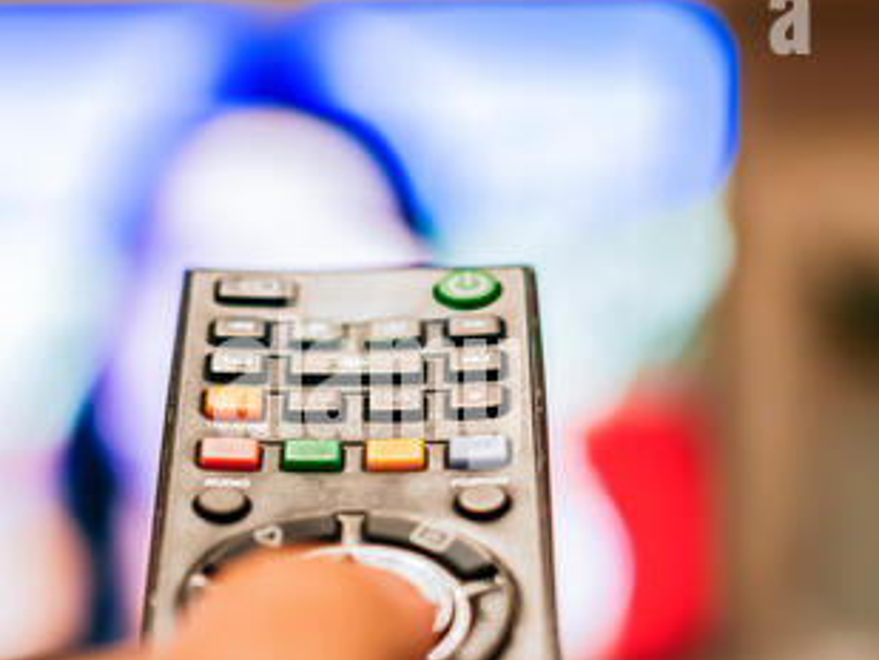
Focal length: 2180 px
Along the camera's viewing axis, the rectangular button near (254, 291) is 0.298 m out.
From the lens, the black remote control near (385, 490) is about 0.272 m away.
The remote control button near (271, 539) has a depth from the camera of 0.264 m.
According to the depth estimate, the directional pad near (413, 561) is 0.260 m from the camera.
